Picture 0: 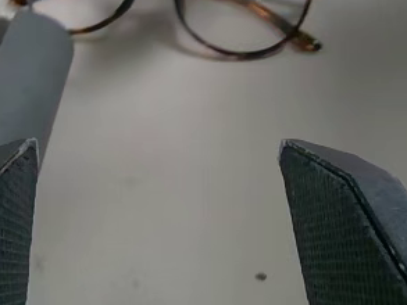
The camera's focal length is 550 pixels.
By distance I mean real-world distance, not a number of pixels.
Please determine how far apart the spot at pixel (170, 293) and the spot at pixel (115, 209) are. 3.0 centimeters
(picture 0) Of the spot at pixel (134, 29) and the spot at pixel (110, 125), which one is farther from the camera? the spot at pixel (134, 29)
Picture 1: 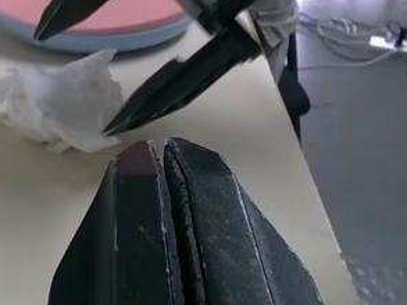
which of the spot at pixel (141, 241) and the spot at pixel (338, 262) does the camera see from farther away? the spot at pixel (338, 262)
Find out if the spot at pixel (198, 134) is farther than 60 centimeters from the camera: no
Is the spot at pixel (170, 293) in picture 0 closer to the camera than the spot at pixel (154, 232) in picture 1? no
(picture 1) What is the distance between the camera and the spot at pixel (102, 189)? 7.9 centimeters
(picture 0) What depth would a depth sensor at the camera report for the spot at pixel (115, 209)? 16.1 centimeters
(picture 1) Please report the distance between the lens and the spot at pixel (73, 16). 30.6 centimeters
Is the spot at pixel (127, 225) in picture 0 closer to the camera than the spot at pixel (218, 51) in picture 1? yes
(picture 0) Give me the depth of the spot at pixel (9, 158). 8.5 centimeters
